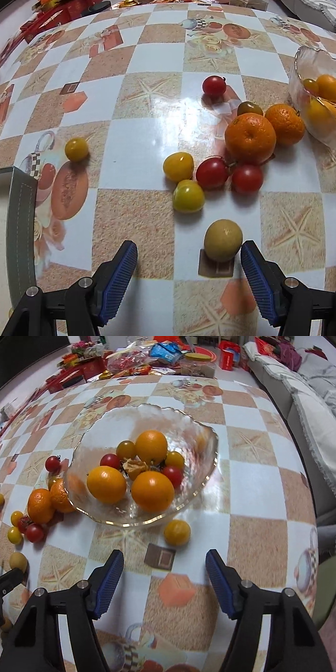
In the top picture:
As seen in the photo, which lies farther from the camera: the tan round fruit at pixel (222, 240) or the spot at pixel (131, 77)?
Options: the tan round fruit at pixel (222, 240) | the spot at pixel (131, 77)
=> the spot at pixel (131, 77)
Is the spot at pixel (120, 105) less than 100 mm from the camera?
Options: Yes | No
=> No
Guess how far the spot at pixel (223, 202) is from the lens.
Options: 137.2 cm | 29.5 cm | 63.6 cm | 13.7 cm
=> 13.7 cm
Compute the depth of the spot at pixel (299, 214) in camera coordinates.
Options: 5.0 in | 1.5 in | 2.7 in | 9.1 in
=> 5.0 in
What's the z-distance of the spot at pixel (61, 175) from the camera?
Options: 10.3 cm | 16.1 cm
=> 16.1 cm
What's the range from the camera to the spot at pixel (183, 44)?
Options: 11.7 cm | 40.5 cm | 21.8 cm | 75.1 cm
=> 21.8 cm
